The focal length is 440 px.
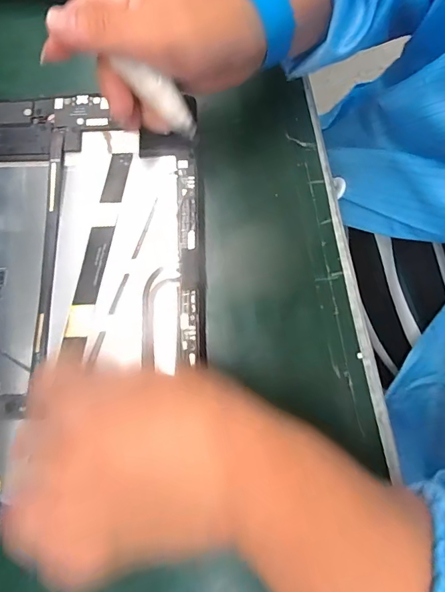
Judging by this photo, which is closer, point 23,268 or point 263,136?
point 23,268

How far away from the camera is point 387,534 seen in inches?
8.29

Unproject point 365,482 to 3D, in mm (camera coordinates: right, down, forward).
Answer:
(62, 73, 225)

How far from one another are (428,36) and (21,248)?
0.922 feet

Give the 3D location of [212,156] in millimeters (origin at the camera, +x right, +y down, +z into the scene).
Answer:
(-7, -106, 307)

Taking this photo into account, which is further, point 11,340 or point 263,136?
point 263,136

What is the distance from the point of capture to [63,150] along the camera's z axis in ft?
0.888

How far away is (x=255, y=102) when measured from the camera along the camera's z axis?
29.4cm

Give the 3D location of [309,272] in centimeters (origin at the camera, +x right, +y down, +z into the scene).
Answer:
(5.6, -2.1, 29.7)

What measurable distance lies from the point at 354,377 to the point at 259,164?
14.9 cm

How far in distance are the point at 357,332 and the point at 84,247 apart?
17.6cm

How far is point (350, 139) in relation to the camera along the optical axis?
1.127 feet

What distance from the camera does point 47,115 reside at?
0.885ft

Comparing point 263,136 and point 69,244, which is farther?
point 263,136

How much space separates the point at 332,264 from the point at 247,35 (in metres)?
0.154

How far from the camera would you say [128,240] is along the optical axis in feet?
0.890

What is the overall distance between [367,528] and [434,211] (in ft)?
0.506

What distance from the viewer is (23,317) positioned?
0.886 ft

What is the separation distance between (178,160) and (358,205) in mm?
133

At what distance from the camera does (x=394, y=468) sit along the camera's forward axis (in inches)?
11.29

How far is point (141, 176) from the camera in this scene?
0.272 meters
